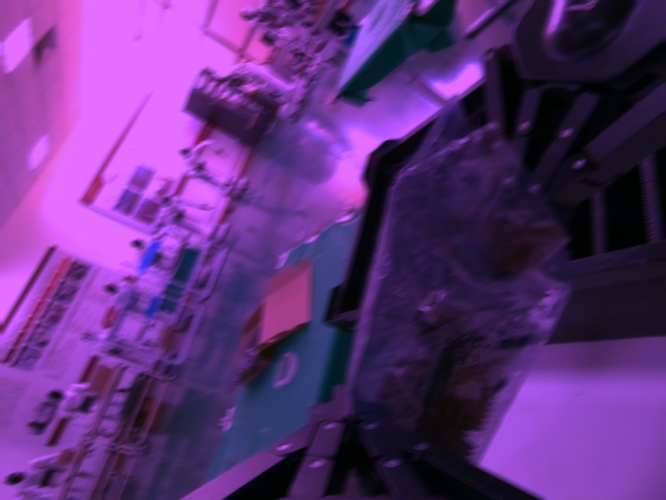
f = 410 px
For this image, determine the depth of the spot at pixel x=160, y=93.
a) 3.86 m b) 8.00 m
b)
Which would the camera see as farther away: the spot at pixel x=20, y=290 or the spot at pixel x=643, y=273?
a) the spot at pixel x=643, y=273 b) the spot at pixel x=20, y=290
b)
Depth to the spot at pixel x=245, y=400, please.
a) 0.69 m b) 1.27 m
b)
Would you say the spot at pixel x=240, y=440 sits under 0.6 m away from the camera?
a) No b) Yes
a)
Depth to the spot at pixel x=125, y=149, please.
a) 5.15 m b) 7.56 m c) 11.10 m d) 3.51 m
b)
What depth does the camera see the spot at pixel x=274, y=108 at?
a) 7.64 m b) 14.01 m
a)
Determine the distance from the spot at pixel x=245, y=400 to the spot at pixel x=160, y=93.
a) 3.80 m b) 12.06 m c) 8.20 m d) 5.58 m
c)
